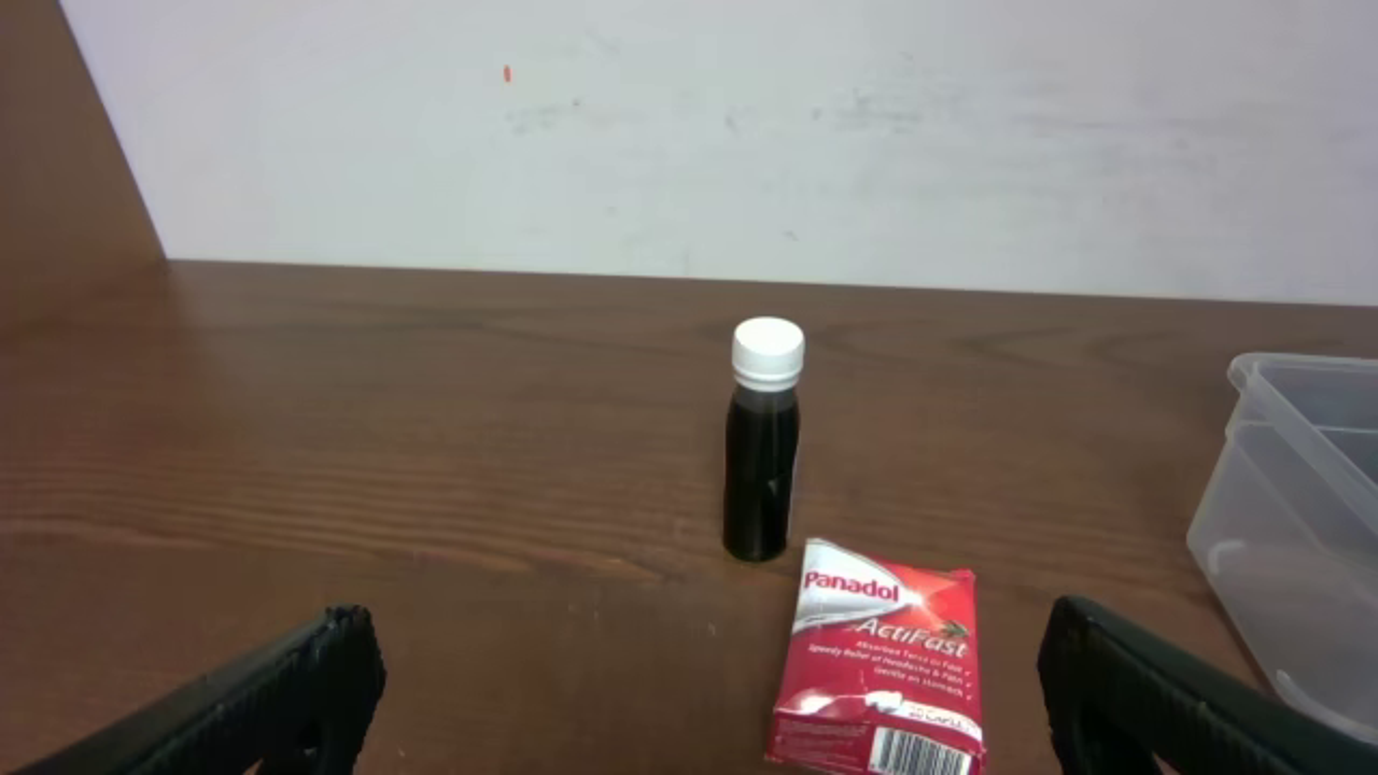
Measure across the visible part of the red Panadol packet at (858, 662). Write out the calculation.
Actual span ≈ 6.6 cm
Edge pixels: (788, 648), (978, 686)
Apparent span = √((978 − 788)² + (686 − 648)²) = 194 px
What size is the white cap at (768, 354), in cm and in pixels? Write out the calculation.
Actual span ≈ 3.1 cm
Edge pixels: (768, 317), (768, 390)
Apparent span = 390 − 317 = 73 px
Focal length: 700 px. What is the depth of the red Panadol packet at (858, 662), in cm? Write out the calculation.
Distance = focal length × actual span / apparent span = 700 × 6.6 / 194 = 23.8 cm
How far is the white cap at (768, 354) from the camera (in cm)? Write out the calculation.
Distance = focal length × actual span / apparent span = 700 × 3.1 / 73 = 29.7 cm
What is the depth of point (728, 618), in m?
0.306
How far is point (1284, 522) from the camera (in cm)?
27.6
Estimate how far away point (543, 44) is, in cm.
53.9
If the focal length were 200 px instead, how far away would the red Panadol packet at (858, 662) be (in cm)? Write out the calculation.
Distance = focal length × actual span / apparent span = 200 × 6.6 / 194 = 6.8 cm
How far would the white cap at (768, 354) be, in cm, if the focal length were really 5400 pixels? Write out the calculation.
Distance = focal length × actual span / apparent span = 5400 × 3.1 / 73 = 229.3 cm
